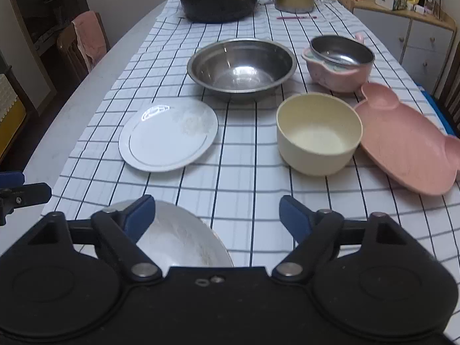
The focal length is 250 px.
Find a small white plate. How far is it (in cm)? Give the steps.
Position in the image: (167, 136)
Edges: (119, 148), (217, 122)
Size in pixels = √((217 − 119)² + (148 − 122)²) = 101 px
Actual size ≈ 15.4 cm
Distance from the camera = focal length × actual size / size in pixels = 250 × 15.4 / 101 = 38.1 cm
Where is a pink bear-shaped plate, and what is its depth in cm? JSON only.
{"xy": [407, 146], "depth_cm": 29.5}
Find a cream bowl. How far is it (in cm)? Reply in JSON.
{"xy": [319, 131], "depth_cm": 33.4}
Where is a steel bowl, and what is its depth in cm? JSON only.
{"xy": [238, 68], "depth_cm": 47.2}
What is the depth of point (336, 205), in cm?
26.3
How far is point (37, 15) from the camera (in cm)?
233.0
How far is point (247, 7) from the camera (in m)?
0.65
